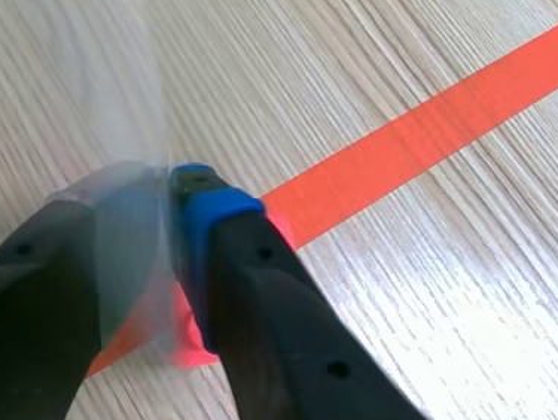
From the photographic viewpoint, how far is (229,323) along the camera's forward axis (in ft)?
0.315

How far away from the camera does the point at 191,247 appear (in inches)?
4.39

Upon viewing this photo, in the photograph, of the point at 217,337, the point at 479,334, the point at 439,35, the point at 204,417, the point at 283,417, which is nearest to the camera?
the point at 283,417

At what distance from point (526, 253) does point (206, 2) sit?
13.8 cm

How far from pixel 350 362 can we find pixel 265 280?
0.020 meters

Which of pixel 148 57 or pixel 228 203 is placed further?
pixel 148 57

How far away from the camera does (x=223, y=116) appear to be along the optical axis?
19.2 centimetres

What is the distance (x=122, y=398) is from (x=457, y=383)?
0.099 meters

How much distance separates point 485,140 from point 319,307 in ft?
0.482

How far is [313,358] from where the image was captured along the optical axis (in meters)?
0.071

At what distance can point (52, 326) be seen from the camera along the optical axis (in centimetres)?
9.3

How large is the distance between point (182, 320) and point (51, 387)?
0.080m

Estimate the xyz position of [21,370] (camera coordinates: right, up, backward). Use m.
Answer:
(-0.037, -0.023, -0.083)

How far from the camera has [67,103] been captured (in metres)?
0.183

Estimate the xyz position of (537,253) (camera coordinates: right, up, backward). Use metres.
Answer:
(0.084, -0.014, -0.199)

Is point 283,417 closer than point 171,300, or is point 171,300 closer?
point 283,417

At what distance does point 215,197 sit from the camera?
112 mm

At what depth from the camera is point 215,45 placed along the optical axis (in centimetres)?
19.8

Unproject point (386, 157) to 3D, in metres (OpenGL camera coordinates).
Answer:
(0.035, 0.018, -0.199)

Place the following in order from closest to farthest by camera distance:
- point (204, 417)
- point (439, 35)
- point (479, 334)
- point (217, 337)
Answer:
point (217, 337) → point (204, 417) → point (479, 334) → point (439, 35)

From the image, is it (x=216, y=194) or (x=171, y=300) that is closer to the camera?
(x=216, y=194)

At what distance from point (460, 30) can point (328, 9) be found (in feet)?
0.163

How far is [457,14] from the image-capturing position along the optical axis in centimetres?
21.9
